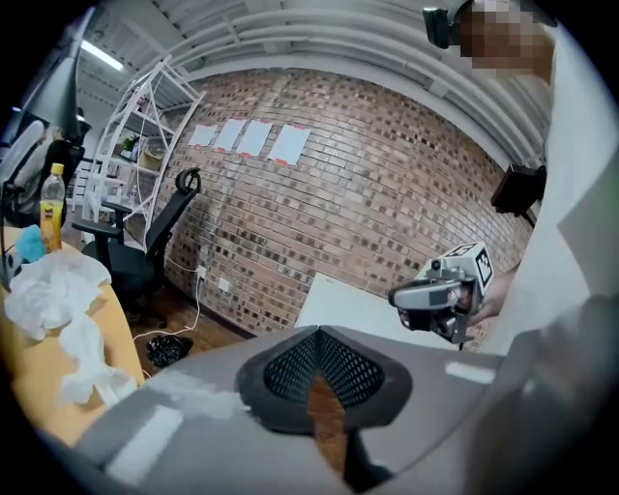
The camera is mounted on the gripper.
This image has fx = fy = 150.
- the spot at (x=228, y=237) distance from viewpoint: 96.9cm
- lens-to-spot at (x=300, y=281) distance: 95.2cm
- nearer the camera, the spot at (x=244, y=296) or the spot at (x=322, y=292): The spot at (x=322, y=292)
